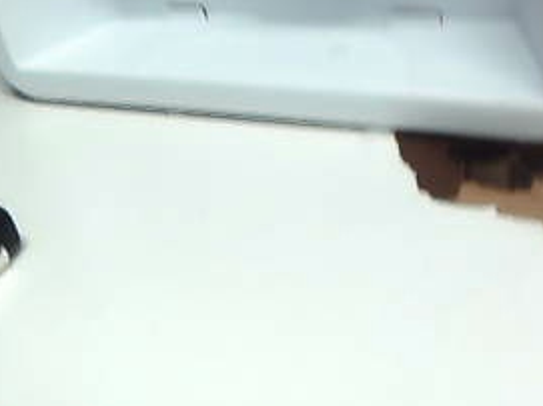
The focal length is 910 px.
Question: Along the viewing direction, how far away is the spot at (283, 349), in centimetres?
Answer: Depth: 25.0 cm.

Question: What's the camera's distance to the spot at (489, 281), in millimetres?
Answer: Around 259 mm.

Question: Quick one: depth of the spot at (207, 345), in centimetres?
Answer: It's roughly 25.7 cm from the lens.

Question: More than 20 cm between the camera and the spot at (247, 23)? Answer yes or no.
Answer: yes

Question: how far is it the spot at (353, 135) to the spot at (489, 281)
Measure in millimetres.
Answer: Straight line: 95 mm.

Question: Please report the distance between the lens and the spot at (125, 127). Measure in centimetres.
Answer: Depth: 37.4 cm.

